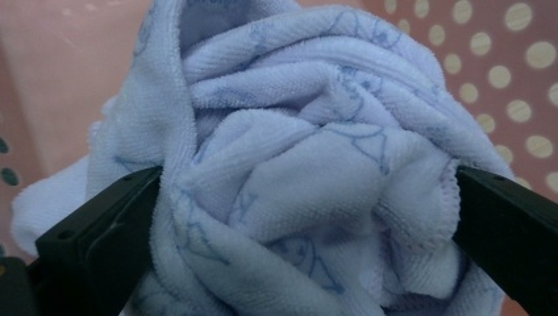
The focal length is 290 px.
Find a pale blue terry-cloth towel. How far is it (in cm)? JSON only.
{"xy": [336, 220], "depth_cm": 7.2}
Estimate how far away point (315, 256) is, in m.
0.08
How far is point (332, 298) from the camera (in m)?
0.07
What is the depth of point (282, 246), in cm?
7.5
